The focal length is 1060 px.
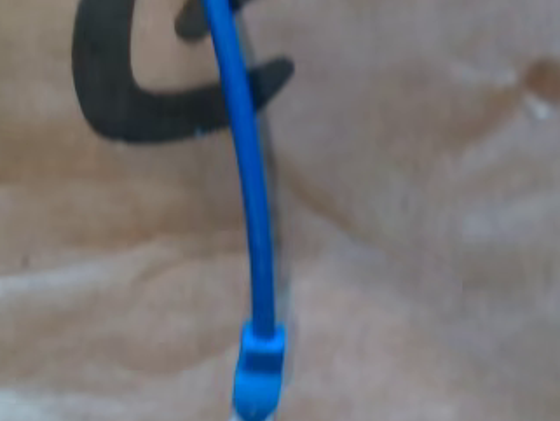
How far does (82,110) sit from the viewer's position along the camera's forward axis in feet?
0.936

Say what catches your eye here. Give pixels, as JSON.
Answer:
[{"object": "cable", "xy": [250, 133]}]

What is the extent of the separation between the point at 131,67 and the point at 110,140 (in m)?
0.022

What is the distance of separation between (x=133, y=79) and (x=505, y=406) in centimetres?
13.5

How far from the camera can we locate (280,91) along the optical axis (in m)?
0.274

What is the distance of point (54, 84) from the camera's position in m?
0.282

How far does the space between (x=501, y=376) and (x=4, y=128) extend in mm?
150

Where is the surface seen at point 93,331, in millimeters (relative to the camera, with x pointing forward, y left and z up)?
(312, 53, -35)

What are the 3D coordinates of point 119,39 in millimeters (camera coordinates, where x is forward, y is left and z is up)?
(277, 41, 44)

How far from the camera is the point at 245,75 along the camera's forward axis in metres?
0.271

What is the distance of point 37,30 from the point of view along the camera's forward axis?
0.914ft

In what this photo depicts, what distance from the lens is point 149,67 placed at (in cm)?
27.9

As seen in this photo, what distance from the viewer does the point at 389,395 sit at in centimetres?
29.9

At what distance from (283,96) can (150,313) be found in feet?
0.253

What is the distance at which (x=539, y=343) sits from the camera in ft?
0.940
